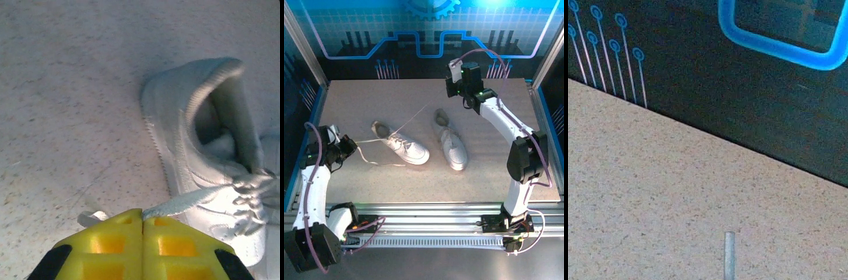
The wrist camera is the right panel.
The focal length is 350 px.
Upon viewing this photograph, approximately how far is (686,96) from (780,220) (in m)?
0.198

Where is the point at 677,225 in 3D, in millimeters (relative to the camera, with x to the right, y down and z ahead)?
(-35, 95, 383)

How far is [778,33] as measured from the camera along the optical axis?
1.109 ft

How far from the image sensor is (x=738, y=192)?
1.352 ft

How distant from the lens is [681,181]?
1.390 ft

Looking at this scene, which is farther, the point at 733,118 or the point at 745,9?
the point at 733,118

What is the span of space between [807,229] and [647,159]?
21.4 cm

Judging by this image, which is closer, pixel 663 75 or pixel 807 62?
pixel 807 62

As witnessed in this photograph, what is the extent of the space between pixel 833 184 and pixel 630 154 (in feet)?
0.848

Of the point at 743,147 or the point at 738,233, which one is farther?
the point at 743,147

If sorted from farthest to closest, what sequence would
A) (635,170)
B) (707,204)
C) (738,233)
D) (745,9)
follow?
1. (635,170)
2. (707,204)
3. (738,233)
4. (745,9)

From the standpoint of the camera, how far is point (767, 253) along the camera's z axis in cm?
36.0

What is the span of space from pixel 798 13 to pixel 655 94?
0.236 m

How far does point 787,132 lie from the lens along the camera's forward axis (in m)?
0.411

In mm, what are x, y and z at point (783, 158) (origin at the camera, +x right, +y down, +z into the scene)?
(97, 24, 444)

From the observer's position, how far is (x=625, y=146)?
462 millimetres

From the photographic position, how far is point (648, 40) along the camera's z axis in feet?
1.412

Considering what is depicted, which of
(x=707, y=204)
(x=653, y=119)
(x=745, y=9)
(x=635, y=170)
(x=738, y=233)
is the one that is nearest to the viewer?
(x=745, y=9)

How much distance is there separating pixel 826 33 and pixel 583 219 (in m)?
0.315

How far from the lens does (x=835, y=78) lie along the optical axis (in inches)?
13.27

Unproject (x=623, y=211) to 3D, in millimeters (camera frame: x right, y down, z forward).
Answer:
(-96, 82, 395)

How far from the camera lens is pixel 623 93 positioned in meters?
0.522

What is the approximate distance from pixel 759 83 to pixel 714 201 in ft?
0.472
